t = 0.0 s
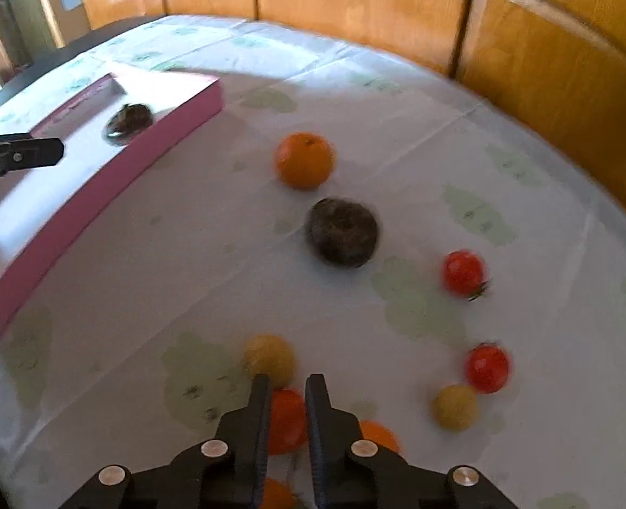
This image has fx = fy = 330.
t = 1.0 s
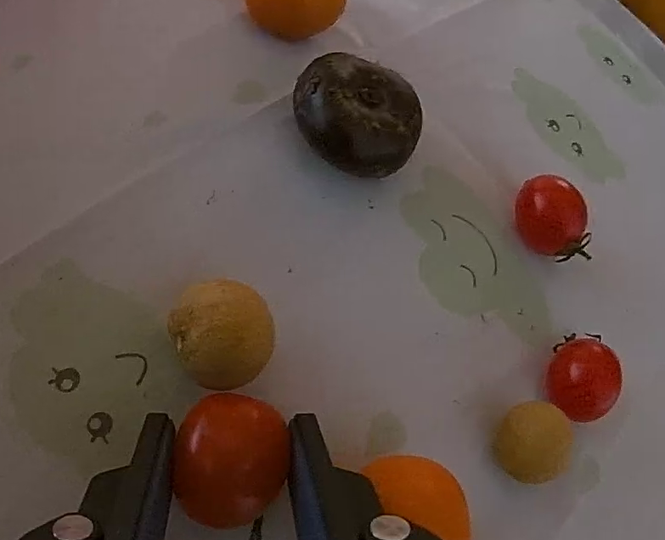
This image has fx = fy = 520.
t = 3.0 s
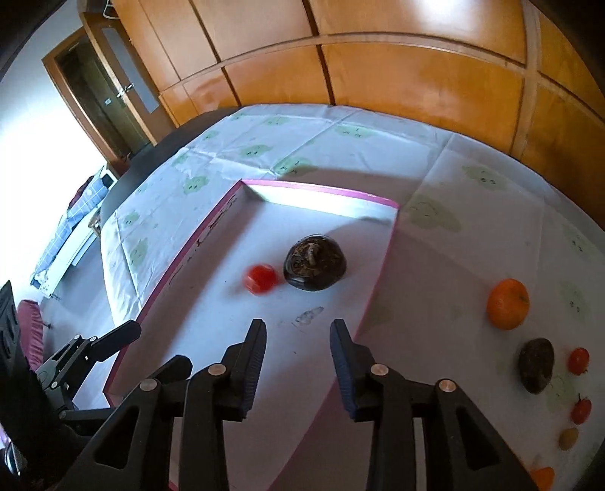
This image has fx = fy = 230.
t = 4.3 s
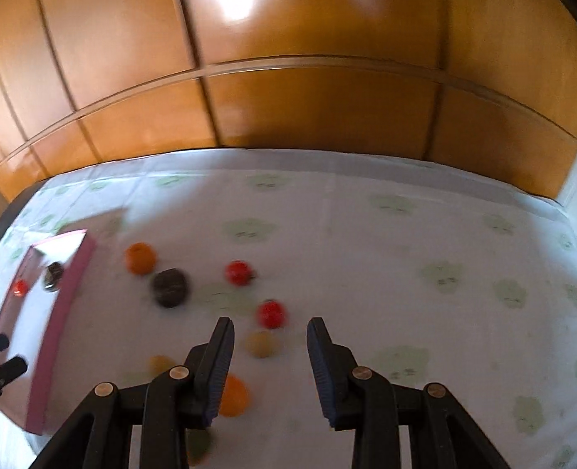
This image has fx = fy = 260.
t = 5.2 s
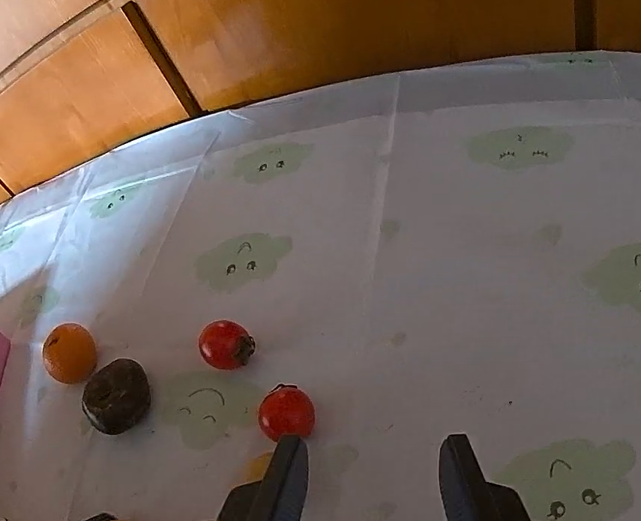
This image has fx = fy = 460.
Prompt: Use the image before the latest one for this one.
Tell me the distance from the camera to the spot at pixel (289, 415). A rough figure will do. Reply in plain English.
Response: The camera is 0.17 metres from the spot at pixel (289, 415).

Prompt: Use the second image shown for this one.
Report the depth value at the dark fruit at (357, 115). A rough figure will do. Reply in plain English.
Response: Approximately 0.15 metres.

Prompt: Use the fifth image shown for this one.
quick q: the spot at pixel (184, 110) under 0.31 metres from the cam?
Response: no

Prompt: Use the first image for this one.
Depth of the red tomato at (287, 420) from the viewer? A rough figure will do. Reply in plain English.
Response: Depth: 0.12 metres.

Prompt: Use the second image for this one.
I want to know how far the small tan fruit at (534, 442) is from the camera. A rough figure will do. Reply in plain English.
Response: 0.13 metres or so.

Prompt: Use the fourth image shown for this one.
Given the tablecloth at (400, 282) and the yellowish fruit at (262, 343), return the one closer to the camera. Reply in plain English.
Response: The yellowish fruit is closest.

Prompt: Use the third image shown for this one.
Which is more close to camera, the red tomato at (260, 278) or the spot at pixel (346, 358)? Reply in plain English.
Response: The spot at pixel (346, 358), it seems.

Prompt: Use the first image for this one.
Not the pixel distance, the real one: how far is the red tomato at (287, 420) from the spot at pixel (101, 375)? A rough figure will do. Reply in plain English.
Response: Around 0.11 metres.

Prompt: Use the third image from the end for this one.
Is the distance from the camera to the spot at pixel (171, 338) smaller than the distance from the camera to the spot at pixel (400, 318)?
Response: no

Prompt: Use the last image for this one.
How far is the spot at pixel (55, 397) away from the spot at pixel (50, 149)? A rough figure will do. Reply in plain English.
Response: About 0.38 metres, straight-line.

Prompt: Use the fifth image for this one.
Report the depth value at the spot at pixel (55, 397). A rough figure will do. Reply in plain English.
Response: 0.28 metres or so.

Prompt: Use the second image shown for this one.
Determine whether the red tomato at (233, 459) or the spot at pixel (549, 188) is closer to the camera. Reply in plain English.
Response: The red tomato at (233, 459) is closer to the camera.

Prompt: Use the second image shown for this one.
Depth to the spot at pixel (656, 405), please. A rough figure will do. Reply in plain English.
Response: Its depth is about 0.17 metres.

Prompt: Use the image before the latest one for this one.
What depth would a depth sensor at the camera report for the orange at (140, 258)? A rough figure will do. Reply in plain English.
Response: Its depth is about 0.25 metres.

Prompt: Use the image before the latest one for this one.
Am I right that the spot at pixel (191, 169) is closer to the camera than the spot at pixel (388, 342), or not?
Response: no

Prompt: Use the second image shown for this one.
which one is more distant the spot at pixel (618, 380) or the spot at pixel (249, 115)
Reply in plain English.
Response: Probably the spot at pixel (249, 115).

